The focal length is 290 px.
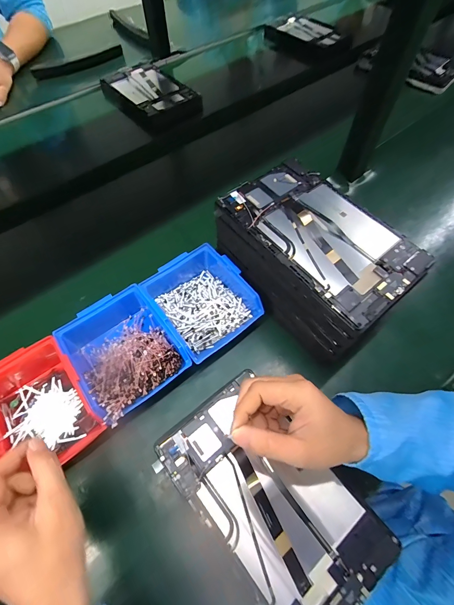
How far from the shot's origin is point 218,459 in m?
0.343

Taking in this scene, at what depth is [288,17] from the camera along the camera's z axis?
1.006m

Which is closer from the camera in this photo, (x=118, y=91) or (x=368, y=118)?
(x=368, y=118)

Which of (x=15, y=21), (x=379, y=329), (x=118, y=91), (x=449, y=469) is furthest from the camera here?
(x=15, y=21)

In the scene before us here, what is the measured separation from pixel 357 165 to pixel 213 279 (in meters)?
0.378

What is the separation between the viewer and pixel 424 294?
48.1cm

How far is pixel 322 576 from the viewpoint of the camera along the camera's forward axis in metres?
0.297

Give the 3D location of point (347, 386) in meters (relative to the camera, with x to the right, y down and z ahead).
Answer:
(0.165, 0.116, 0.405)

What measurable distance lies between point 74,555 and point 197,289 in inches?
12.82

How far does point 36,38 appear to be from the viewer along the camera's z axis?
2.785 ft

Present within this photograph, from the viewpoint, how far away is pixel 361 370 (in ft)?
1.375

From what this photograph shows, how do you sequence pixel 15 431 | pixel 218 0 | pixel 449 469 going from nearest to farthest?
pixel 449 469
pixel 15 431
pixel 218 0

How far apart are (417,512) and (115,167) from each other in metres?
0.931

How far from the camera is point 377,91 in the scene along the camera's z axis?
469mm

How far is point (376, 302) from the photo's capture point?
0.323 m

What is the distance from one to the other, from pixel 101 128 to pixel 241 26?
34.87 inches

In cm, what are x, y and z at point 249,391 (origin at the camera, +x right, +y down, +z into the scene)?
(2.1, 8.5, 28.1)

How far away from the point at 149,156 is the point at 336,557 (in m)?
0.873

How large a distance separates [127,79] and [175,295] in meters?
0.681

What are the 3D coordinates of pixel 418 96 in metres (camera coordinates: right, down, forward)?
(0.487, -0.524, 0.749)

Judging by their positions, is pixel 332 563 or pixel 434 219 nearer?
pixel 332 563

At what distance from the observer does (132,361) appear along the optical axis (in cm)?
37.5

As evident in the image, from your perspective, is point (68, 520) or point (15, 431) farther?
point (15, 431)
